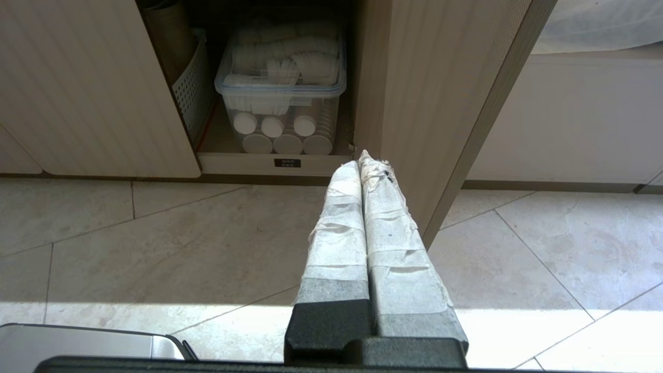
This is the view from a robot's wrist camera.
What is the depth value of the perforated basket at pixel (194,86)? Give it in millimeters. about 902 millimeters
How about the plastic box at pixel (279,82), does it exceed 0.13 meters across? yep
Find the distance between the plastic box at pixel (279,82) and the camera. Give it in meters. about 0.832 meters
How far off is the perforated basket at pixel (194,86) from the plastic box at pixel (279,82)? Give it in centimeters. about 25.5 centimeters
